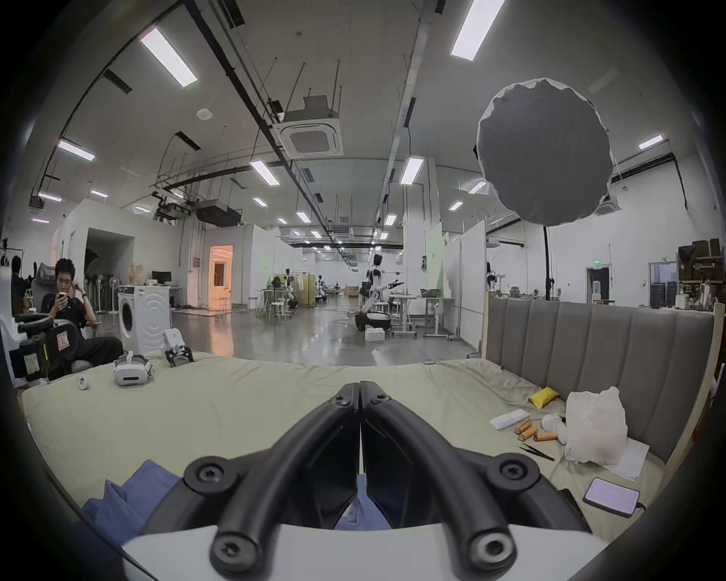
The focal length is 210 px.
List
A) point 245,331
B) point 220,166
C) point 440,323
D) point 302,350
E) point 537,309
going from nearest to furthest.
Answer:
point 537,309 < point 302,350 < point 245,331 < point 440,323 < point 220,166

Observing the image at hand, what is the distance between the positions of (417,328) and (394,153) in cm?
409.8

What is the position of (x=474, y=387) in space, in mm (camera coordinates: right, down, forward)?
(441, 382, 728)

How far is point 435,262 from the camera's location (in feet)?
13.142

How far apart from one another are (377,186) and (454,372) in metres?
7.366

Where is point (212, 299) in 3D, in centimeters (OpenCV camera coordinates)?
(-516.3, 27.0, 620.4)

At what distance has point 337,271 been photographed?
7.401 meters

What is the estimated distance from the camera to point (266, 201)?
23.111 ft

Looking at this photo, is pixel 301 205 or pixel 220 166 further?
pixel 301 205

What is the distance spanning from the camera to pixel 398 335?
3923 millimetres

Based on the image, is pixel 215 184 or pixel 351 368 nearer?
pixel 351 368

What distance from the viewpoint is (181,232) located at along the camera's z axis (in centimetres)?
557.9

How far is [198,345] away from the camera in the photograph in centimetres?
268.5

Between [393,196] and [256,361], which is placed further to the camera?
[393,196]

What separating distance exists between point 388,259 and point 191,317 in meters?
6.513

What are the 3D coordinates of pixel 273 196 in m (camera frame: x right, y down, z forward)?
(-3.290, -3.475, 6.947)

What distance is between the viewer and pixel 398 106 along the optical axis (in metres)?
3.542

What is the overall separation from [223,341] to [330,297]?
4440 millimetres

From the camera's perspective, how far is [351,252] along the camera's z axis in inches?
292.21

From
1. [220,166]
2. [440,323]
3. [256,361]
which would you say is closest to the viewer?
[256,361]

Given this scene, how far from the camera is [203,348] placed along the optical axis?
100.71 inches

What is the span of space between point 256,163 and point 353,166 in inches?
137.18

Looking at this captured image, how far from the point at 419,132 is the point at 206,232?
7.646m
